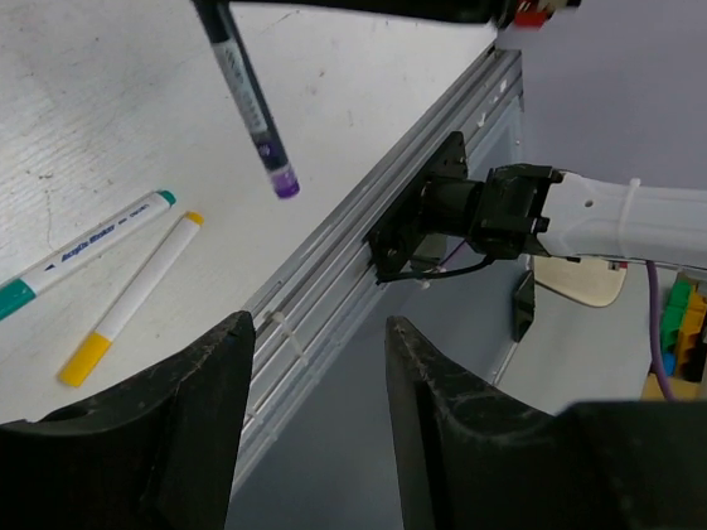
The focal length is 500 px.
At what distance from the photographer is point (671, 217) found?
0.388 m

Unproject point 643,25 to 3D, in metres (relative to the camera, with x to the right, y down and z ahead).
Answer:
(0.339, -0.280, 0.588)

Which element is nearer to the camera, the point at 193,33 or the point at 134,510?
the point at 134,510

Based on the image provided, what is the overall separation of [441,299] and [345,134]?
312mm

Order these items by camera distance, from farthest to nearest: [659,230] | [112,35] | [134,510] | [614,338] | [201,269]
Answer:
1. [614,338]
2. [659,230]
3. [201,269]
4. [112,35]
5. [134,510]

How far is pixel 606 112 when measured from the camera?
0.679 metres

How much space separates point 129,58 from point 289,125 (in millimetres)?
130

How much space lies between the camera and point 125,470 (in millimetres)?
62

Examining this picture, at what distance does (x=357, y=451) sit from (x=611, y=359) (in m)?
2.111

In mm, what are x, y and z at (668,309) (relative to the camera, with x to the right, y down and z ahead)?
(1607, 229, 2557)

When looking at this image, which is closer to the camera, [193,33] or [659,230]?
[193,33]

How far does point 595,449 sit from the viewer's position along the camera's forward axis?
3.5 cm

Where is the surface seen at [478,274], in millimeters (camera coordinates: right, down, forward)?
(188, 14, 757)

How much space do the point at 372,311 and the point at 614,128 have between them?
17.45 inches

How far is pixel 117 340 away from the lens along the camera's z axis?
0.290 metres

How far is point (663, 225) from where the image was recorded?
0.389 metres

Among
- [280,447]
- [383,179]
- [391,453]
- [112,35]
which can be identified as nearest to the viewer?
[112,35]

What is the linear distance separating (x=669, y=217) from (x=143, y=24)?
39.1 cm

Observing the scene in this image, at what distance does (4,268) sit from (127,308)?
6.8cm

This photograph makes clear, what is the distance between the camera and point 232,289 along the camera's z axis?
14.05 inches

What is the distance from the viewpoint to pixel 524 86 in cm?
71.9

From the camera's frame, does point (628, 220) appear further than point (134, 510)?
Yes

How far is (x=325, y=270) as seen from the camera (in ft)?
1.475
